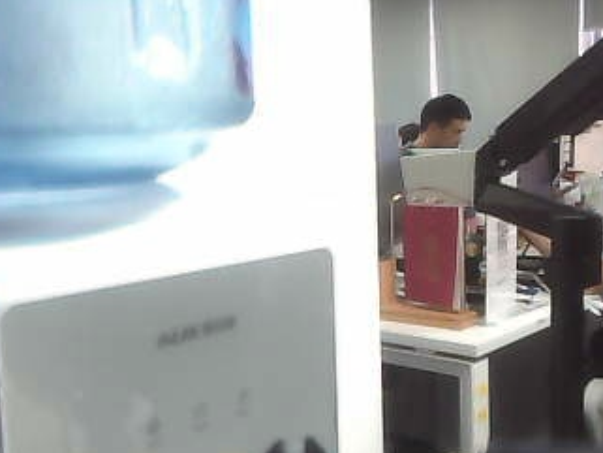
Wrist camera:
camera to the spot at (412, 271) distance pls 1.8 metres
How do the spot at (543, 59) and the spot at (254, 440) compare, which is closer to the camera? The spot at (254, 440)
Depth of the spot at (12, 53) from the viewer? 0.4 metres
